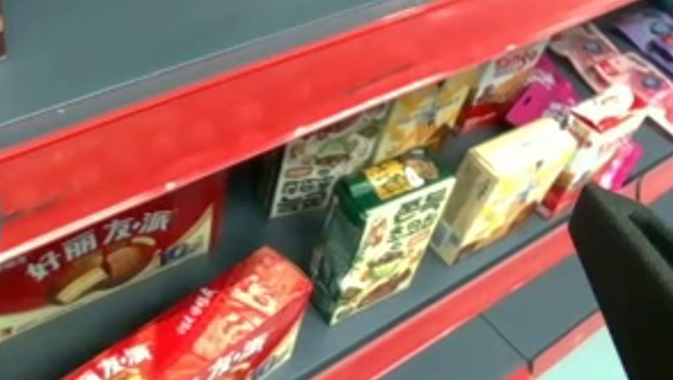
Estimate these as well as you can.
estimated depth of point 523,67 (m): 0.941
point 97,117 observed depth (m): 0.302
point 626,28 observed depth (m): 1.091
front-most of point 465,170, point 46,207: point 46,207
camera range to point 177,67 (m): 0.320
